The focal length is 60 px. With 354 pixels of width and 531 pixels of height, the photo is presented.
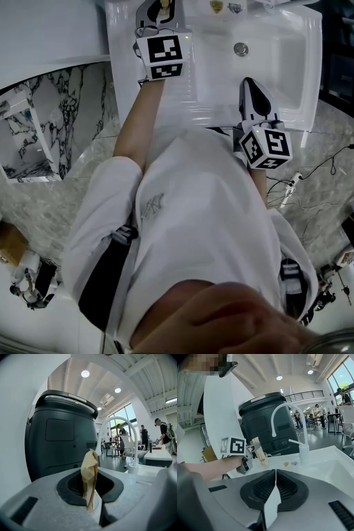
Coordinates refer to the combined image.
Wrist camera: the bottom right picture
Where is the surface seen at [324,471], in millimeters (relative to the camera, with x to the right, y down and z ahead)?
(305, 162, 172)

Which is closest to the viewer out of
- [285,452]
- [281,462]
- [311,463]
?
[311,463]

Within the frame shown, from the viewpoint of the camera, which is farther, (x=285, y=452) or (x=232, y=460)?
(x=285, y=452)

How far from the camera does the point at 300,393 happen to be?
3256 millimetres

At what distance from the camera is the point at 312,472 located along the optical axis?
21.2cm

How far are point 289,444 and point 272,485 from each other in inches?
19.08

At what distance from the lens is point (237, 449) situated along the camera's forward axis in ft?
0.60

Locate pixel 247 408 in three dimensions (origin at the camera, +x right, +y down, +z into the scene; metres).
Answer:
(-0.178, -0.316, 0.473)

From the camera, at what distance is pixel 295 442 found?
0.25 metres

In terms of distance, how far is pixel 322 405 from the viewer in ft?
8.87

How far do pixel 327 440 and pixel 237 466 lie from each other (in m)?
2.51

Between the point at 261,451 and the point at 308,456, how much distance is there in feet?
0.90

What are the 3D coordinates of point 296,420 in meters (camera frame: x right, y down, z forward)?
(2.250, -1.651, 3.490)

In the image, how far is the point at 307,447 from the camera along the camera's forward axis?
23.4 cm

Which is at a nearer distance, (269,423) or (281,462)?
(281,462)

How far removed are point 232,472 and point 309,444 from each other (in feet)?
7.07

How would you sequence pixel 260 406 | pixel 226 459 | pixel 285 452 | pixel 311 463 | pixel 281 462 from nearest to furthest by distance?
pixel 226 459 → pixel 311 463 → pixel 281 462 → pixel 260 406 → pixel 285 452

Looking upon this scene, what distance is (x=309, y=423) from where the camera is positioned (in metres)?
3.13

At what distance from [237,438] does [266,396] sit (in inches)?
16.53

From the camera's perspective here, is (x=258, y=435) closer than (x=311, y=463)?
No

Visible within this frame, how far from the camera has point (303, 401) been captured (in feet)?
11.16

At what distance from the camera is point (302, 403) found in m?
3.47

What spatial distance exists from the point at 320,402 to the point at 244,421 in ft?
20.61
